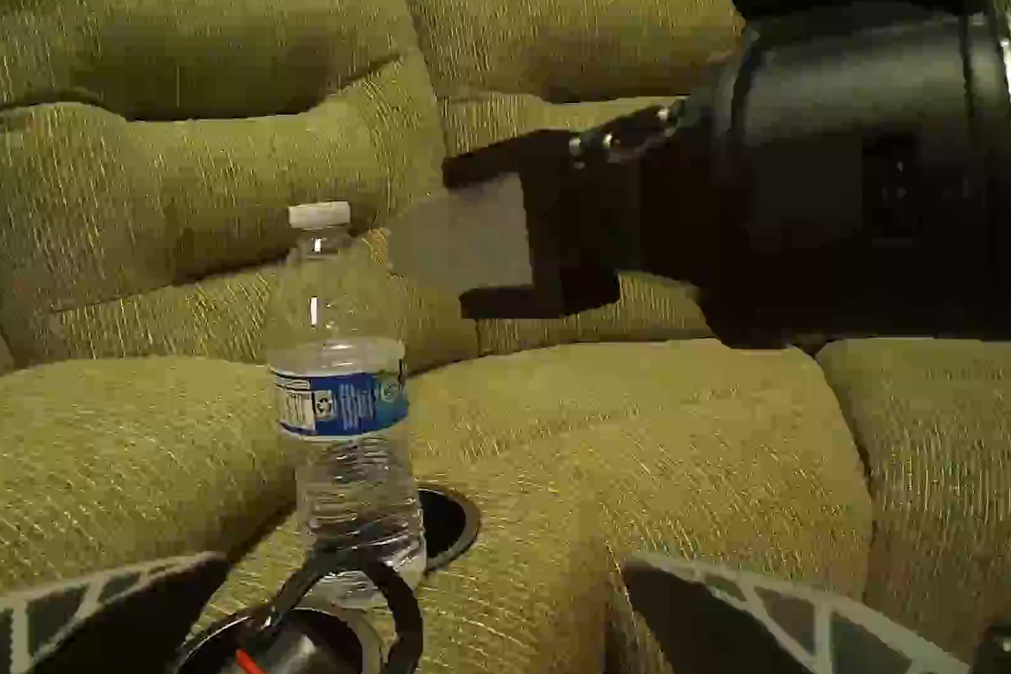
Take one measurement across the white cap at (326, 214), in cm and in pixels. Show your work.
Physical size ≈ 2.8 cm
Edges: (288, 218), (350, 212)
Size in the image = √((350 - 288)² + (218 - 212)²) = 62 px
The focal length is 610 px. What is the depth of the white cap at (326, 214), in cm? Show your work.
Distance from the camera = focal length · physical size / size in the image = 610 · 2.8 / 62 = 27.5 cm
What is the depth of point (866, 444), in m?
0.595
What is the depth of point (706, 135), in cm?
12.7
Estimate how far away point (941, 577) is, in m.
0.508
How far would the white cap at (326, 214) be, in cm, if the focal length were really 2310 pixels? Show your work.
Distance from the camera = focal length · physical size / size in the image = 2310 · 2.8 / 62 = 104.3 cm
